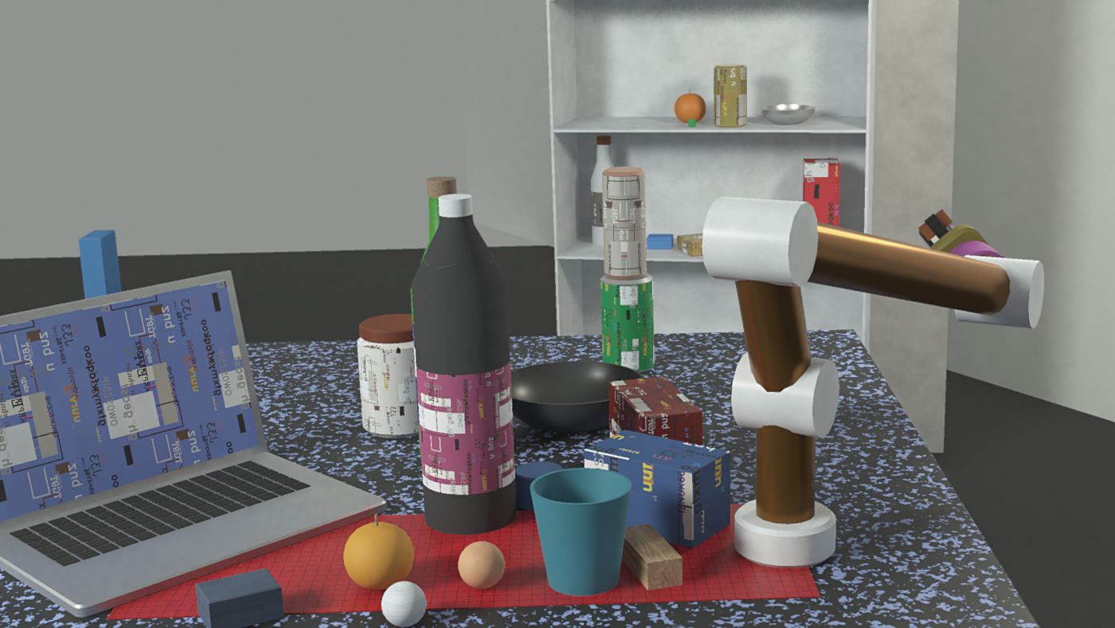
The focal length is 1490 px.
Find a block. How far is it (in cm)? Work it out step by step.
Pixel: (240, 600)
Edge pixels: (197, 610), (281, 591)
Apparent span = √((281 - 197)² + (610 - 591)²) = 86 px
Physical span ≈ 6.9 cm
Distance = focal length × physical span / apparent span = 1490 × 6.9 / 86 = 119.5 cm
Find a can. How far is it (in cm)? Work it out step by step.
Pixel: (627, 322)
Edge pixels: (601, 324), (653, 322)
Apparent span = √((653 - 601)² + (324 - 322)²) = 52 px
Physical span ≈ 6.5 cm
Distance = focal length × physical span / apparent span = 1490 × 6.5 / 52 = 186.2 cm
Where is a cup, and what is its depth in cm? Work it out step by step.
Pixel: (581, 527)
Edge pixels: (580, 468), (580, 595)
Apparent span = 595 - 468 = 127 px
Physical span ≈ 11.3 cm
Distance = focal length × physical span / apparent span = 1490 × 11.3 / 127 = 132.6 cm
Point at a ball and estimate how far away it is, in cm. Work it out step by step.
Pixel: (481, 565)
Edge pixels: (465, 581), (498, 548)
Apparent span = √((498 - 465)² + (581 - 548)²) = 47 px
Physical span ≈ 3.9 cm
Distance = focal length × physical span / apparent span = 1490 × 3.9 / 47 = 123.6 cm
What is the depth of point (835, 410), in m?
1.303
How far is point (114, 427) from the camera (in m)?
1.487
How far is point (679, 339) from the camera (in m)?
2.034
